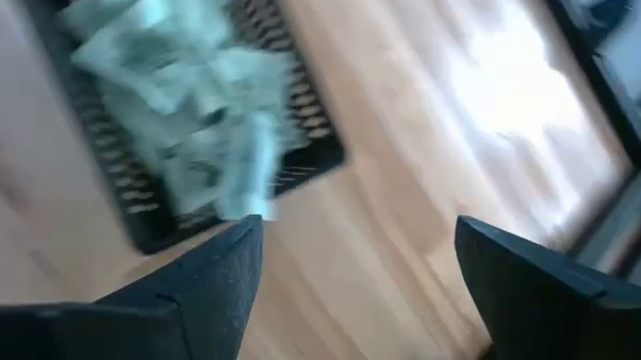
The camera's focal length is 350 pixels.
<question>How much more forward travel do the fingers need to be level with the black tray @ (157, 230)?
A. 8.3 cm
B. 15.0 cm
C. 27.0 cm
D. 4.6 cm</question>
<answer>D.</answer>
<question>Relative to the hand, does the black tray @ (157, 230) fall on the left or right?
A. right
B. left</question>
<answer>B.</answer>
